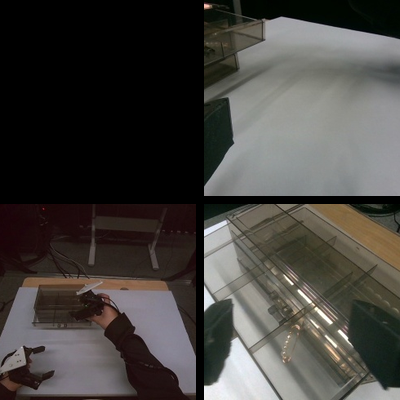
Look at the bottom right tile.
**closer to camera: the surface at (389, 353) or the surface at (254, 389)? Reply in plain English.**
The nearer one is the surface at (389, 353).

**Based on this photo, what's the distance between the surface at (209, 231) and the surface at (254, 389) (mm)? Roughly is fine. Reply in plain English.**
Just about 313 millimeters.

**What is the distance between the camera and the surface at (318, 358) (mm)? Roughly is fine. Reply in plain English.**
Roughly 233 millimeters from the viewpoint.

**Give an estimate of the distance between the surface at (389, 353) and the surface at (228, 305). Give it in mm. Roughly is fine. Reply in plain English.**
Around 77 millimeters, point to point.

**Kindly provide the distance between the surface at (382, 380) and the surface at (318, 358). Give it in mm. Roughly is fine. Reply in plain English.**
Somewhere around 158 millimeters.

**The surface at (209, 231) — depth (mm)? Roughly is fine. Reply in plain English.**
The camera is 337 millimeters from the surface at (209, 231).

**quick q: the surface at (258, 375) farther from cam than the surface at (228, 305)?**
yes

